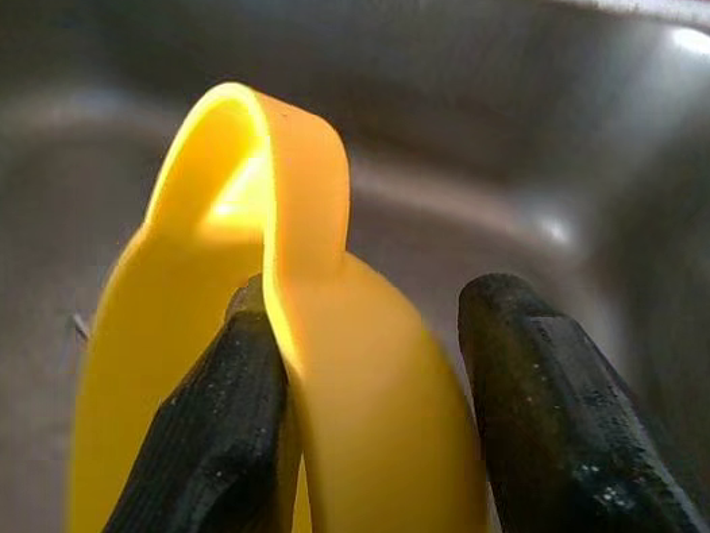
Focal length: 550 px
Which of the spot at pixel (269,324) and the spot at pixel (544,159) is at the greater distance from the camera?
The spot at pixel (544,159).

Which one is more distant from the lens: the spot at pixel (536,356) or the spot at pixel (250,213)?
The spot at pixel (250,213).

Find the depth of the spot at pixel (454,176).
~31.6 cm.

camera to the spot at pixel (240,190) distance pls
~13.2 cm.

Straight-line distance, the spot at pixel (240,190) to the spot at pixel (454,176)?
~20.6 cm.

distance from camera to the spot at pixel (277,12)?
~25.6 cm.

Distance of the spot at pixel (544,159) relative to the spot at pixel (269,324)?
~25.4 cm.

